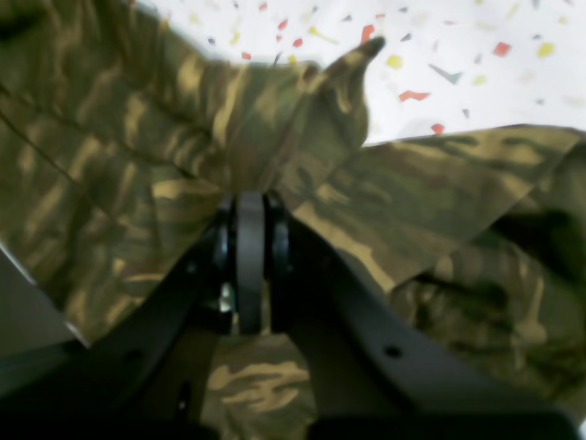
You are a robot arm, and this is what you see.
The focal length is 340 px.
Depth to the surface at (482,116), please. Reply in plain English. The photo places the surface at (482,116) at a depth of 9.5 inches.
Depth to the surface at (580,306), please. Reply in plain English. The photo places the surface at (580,306) at a depth of 8.1 inches.
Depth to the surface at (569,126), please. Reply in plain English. The photo places the surface at (569,126) at a depth of 9.1 inches.
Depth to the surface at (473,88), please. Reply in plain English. The photo places the surface at (473,88) at a depth of 9.6 inches.
